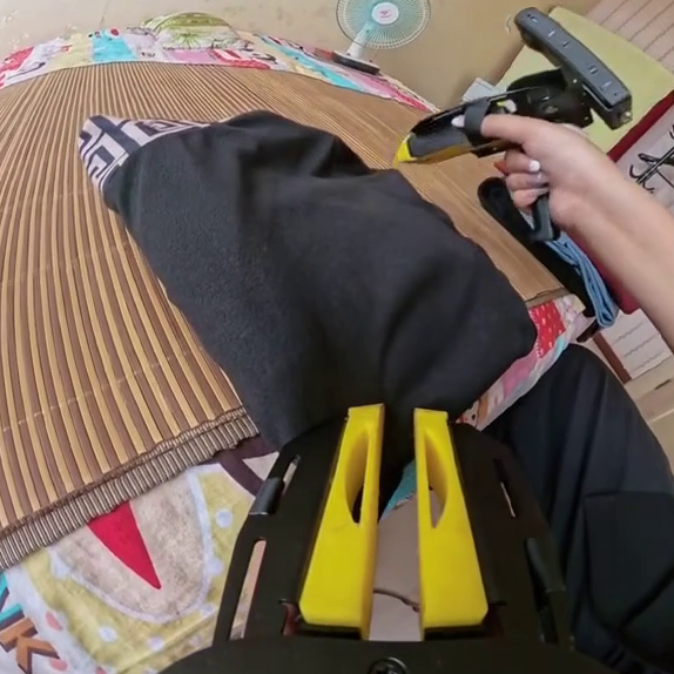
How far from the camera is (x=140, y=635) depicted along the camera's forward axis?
11.4cm

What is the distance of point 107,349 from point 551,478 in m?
0.561

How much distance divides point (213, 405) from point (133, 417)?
4.8cm

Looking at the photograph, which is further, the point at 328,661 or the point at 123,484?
the point at 123,484

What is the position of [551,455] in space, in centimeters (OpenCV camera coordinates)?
(33.6, 17.4, 42.6)

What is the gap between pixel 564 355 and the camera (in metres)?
0.530

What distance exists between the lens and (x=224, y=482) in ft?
0.556

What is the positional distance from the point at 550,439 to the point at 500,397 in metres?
0.195

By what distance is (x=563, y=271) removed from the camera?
25.99 inches

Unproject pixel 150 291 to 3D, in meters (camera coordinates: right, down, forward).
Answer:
(-0.135, -0.038, 0.229)

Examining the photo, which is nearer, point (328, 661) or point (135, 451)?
point (328, 661)

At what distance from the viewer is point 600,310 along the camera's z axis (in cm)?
61.3

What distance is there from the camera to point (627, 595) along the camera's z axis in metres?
0.209

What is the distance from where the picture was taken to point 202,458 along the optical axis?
6.63 inches

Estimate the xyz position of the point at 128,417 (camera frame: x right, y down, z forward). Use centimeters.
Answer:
(-12.0, 3.8, 16.8)

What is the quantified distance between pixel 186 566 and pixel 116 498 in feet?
0.167

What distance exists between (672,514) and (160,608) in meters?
0.580

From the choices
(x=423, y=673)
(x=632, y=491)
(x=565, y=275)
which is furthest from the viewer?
(x=565, y=275)

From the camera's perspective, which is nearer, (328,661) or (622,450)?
(328,661)

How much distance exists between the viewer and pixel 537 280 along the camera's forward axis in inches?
22.24

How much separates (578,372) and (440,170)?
0.566 meters

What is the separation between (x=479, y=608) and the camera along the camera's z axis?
1.86 inches

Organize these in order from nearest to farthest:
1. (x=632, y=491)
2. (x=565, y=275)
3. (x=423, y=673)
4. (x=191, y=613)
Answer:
(x=423, y=673) → (x=191, y=613) → (x=632, y=491) → (x=565, y=275)
